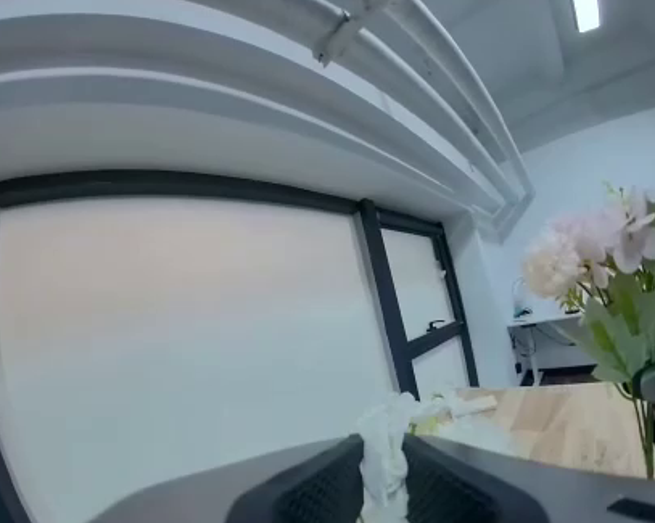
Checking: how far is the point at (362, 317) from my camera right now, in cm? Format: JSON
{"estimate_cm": 122.9}
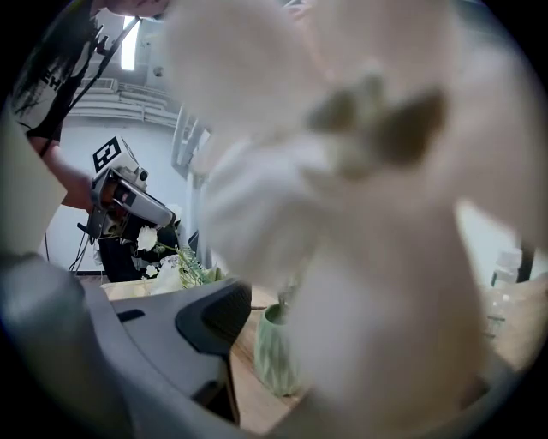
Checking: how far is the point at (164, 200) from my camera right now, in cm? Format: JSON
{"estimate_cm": 192.1}
